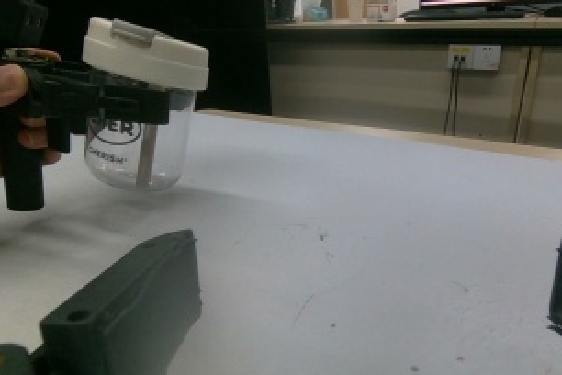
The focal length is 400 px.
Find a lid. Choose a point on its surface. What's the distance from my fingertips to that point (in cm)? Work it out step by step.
Where the fingertips would meet: at (370, 243), depth ≈ 11.2 cm
Lid: at (129, 50), depth ≈ 26.7 cm
Forward = object depth − fingertip depth = 26.7 − 11.2 = 15.5 cm
Right of the fingertips ≈ -15.0 cm
Down from the fingertips ≈ -12.1 cm
Distance = √(forward² + right² + down²) = √(15.5² + (-15.0)² + (-12.1)²) = 24.7 cm
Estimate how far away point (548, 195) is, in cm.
32.0
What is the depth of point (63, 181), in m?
0.396
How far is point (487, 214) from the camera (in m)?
0.298
